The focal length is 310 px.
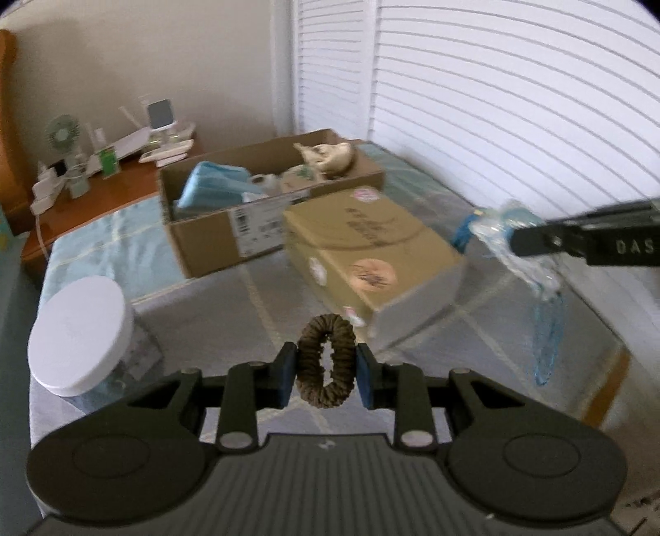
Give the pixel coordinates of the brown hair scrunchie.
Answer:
(326, 360)

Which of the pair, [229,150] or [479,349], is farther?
[229,150]

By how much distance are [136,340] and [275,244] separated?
6.34 inches

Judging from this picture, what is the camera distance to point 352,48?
1.726 feet

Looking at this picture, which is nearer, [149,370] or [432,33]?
[149,370]

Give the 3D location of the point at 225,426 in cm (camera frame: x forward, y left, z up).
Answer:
(6.4, 2.4, -3.5)

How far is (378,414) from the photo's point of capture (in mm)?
195

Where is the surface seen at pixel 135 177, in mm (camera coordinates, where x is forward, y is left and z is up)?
(578, 436, 230)

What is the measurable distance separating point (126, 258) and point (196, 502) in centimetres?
34.5

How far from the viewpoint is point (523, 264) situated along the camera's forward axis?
17.2cm

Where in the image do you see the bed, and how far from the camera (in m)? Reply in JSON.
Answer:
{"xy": [474, 305], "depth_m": 0.260}

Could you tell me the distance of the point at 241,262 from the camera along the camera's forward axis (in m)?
0.298

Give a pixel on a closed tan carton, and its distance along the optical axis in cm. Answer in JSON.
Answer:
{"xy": [371, 251], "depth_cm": 21.9}

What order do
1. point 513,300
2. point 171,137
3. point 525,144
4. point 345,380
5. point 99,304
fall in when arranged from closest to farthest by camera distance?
point 345,380
point 99,304
point 513,300
point 525,144
point 171,137

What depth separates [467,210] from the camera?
1.172ft

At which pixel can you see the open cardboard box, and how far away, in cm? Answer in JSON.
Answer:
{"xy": [231, 243], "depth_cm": 27.3}

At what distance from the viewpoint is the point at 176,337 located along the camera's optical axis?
237 mm

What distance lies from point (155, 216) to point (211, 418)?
289 millimetres

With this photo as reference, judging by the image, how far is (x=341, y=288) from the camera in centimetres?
21.5

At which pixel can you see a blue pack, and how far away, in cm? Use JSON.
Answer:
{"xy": [214, 187], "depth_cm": 26.0}

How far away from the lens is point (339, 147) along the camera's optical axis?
1.102 feet

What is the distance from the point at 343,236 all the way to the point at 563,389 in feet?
0.759

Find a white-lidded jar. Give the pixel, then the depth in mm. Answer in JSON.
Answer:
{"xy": [78, 325], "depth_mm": 157}
